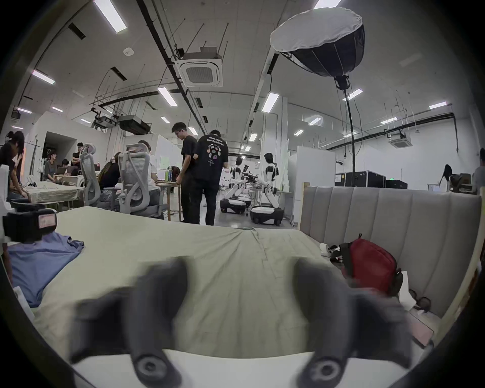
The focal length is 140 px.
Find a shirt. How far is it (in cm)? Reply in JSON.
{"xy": [213, 151], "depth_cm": 178.8}
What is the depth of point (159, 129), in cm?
614.9
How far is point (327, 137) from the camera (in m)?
6.428
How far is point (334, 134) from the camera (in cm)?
632.4
